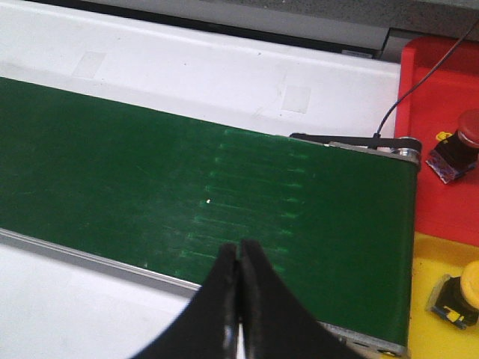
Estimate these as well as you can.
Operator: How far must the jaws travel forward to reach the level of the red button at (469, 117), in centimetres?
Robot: About 23.2 cm, forward only.
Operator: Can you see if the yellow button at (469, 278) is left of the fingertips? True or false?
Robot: false
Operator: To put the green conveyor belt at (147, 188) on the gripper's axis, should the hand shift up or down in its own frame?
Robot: Go down.
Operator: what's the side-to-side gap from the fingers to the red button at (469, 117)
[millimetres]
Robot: Should be 204 mm to the right.
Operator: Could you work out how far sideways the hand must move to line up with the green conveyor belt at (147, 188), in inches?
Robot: 3.2 in to the left.
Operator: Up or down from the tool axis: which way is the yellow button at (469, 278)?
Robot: Move down.
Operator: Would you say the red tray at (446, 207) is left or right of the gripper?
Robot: I'm going with right.
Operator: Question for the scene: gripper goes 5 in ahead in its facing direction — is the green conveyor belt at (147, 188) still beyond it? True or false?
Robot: true
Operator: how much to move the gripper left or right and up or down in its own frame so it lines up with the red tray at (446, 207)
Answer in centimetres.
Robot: You'd move 20.5 cm to the right and 9.4 cm down.
